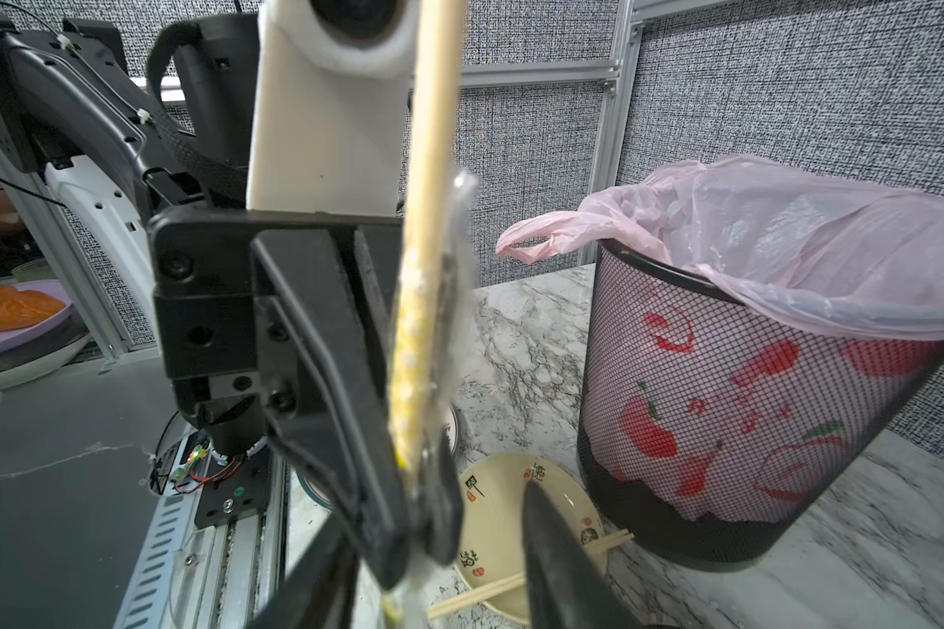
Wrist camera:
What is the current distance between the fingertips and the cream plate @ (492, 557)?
30 cm.

